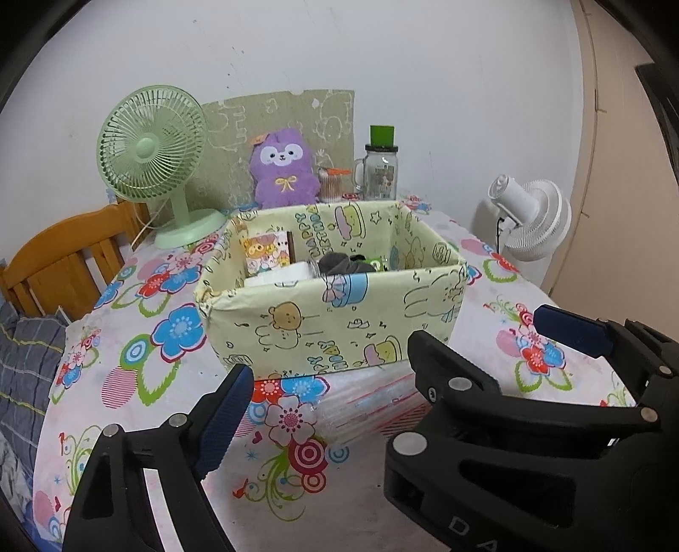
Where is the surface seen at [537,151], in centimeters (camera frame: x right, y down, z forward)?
(76.5, -56.6, 68.4)

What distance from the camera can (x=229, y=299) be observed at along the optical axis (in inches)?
5.83

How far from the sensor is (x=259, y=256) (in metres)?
0.258

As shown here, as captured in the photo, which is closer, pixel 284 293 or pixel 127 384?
pixel 284 293

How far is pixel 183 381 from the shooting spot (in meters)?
0.207

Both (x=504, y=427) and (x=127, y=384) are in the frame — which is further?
(x=127, y=384)

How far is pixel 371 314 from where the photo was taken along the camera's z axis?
0.177m

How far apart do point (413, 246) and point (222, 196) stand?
535 millimetres

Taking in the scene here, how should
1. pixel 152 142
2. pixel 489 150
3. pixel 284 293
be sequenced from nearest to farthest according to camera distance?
pixel 284 293
pixel 152 142
pixel 489 150

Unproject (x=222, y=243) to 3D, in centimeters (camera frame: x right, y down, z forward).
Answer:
(-10.5, -4.7, 21.0)

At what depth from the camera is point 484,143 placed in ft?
2.105

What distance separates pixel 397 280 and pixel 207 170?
1.946ft

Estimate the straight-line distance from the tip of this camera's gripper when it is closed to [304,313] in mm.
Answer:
47

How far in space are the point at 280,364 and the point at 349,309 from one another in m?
0.071

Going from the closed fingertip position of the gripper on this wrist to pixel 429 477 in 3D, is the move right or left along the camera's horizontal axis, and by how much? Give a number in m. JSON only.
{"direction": "right", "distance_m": 0.018}

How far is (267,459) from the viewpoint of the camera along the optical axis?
0.158 metres

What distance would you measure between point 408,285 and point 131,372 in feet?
0.949

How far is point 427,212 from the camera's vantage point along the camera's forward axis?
53.9 centimetres

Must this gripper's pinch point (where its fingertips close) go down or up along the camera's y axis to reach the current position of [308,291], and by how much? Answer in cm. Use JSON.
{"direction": "up", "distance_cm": 3.8}

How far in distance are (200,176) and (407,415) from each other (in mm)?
656

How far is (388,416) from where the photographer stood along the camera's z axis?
187mm

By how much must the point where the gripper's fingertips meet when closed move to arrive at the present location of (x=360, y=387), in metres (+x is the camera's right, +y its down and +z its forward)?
(0.015, 0.041, 0.079)

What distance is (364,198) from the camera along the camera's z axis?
0.557 metres

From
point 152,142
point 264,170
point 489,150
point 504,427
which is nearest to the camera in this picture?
point 504,427

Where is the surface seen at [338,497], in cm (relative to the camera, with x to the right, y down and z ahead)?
(-0.2, 13.4, 13.7)

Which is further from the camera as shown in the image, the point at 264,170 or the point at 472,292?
the point at 264,170

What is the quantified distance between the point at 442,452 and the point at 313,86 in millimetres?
684
